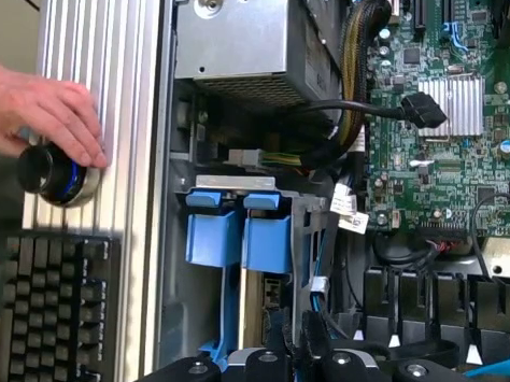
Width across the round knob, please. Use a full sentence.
The real-world width of the round knob is close to 4.5 centimetres.
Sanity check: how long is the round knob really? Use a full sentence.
End to end, the round knob spans about 7.6 centimetres.
